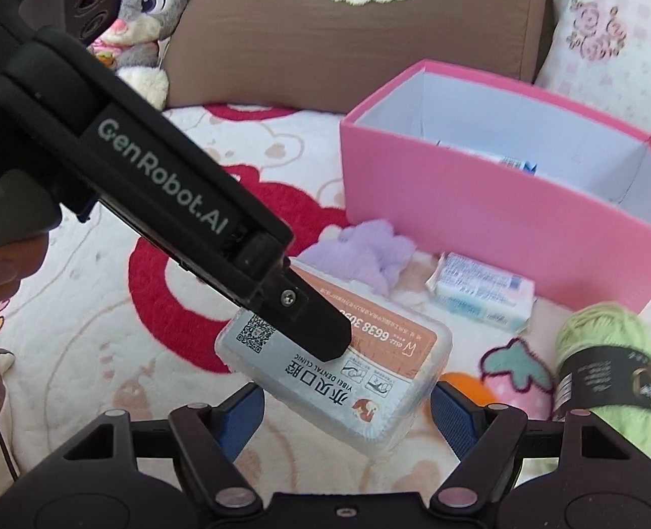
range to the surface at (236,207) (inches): 3
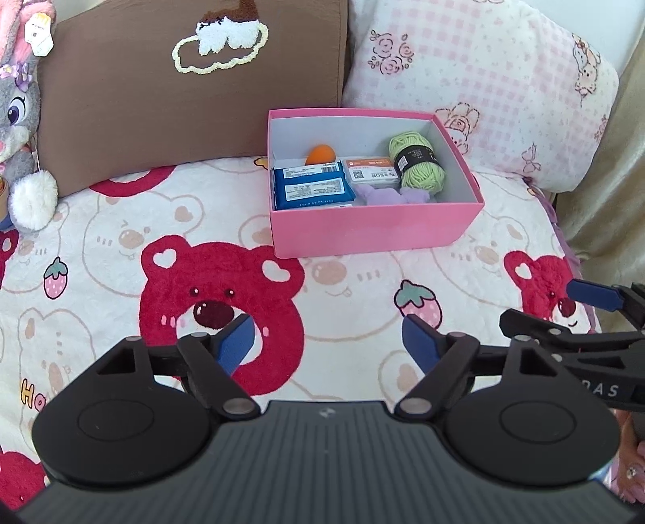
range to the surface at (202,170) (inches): 19
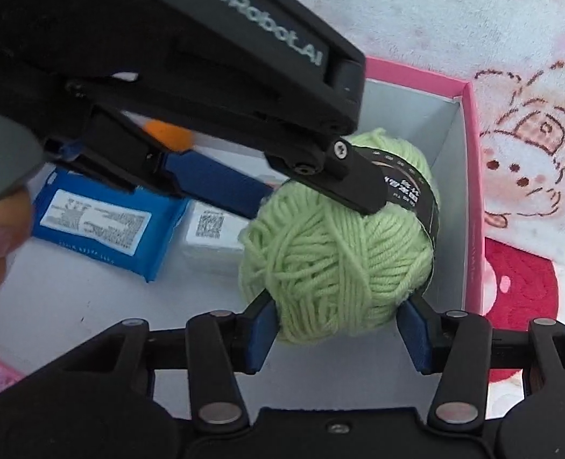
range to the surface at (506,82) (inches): 7
